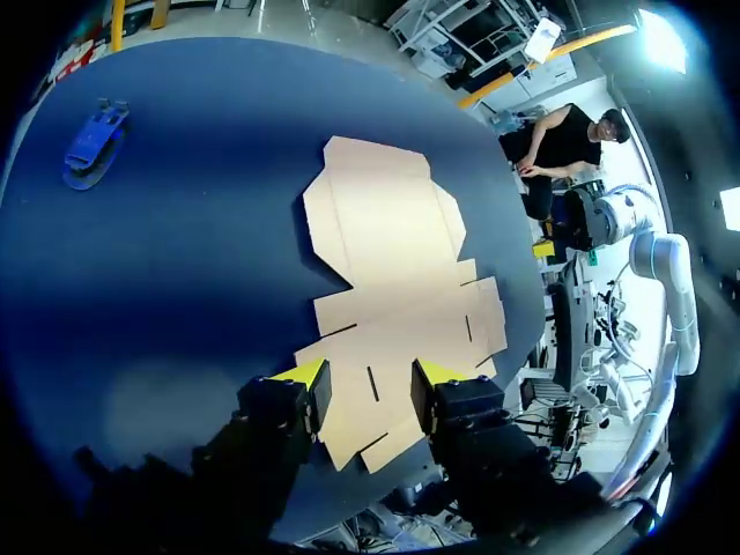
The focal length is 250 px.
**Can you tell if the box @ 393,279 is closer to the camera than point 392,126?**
yep

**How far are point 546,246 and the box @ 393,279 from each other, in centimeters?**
Somewhere around 27.8 cm.

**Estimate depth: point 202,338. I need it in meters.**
0.161 m or so.

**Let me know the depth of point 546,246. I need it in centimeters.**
33.5 cm, roughly.

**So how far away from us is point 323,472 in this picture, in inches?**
Estimated at 7.5 in.

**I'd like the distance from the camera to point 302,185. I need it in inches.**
It's roughly 9.4 in from the lens.

